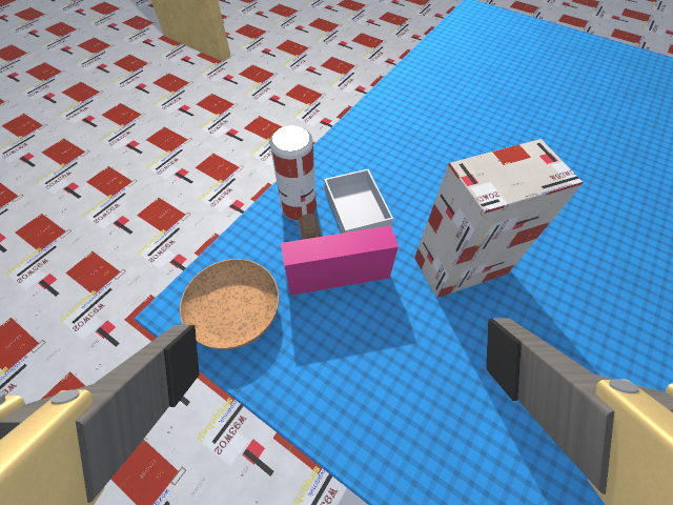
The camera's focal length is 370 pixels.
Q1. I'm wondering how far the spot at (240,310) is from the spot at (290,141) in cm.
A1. About 22cm

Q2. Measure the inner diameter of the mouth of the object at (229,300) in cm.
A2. About 12cm

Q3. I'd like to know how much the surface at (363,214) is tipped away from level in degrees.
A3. About 0°

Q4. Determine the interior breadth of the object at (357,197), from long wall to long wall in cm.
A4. About 7cm

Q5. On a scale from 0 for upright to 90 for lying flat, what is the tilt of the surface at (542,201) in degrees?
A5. About 0°

